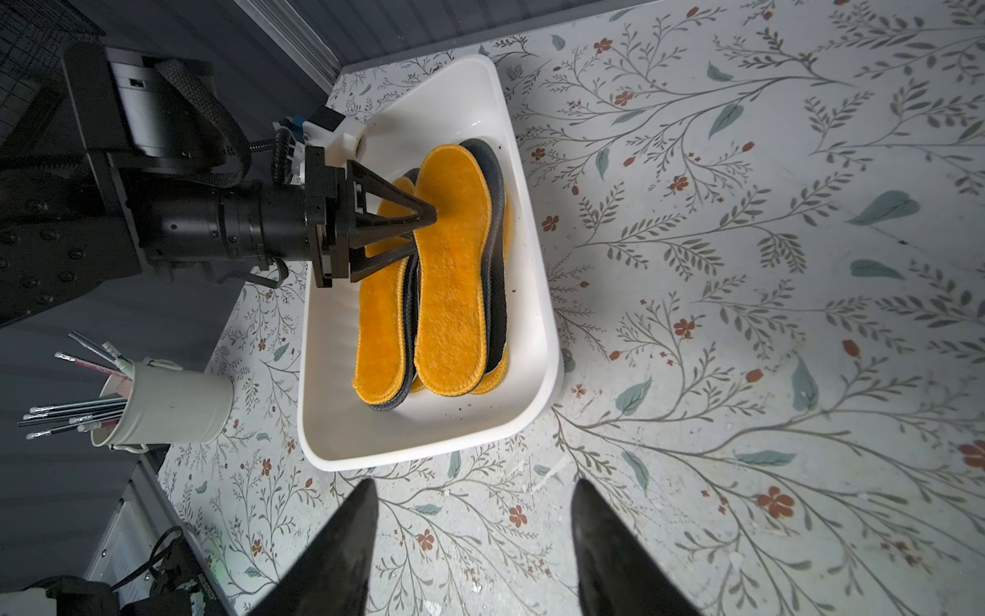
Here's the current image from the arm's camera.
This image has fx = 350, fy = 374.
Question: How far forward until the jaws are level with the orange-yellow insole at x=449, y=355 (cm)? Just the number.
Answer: 17.4

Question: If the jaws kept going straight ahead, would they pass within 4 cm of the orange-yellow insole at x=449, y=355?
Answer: No

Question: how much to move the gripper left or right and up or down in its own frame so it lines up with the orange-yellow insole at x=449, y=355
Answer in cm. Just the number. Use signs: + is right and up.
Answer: -2.5, -7.6

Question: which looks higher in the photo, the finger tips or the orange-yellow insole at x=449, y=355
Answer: The orange-yellow insole at x=449, y=355

